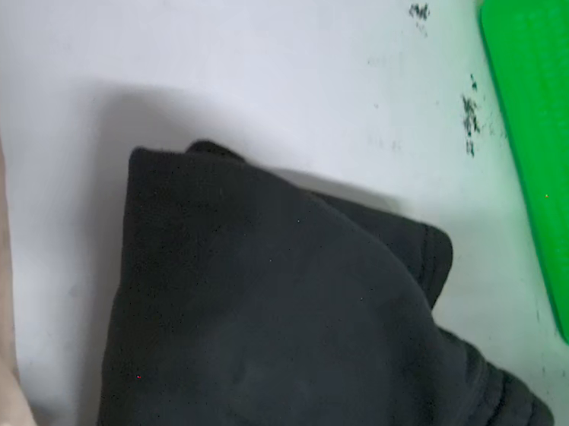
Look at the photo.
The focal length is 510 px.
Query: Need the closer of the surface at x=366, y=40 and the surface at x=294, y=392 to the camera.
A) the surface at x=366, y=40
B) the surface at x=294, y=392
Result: B)
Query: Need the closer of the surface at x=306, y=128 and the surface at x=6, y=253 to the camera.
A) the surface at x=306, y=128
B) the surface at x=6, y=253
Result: B)
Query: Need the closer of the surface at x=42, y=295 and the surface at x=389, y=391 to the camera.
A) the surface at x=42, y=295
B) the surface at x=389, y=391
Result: A)
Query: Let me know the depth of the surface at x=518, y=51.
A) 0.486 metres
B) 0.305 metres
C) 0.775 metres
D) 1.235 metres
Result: A)
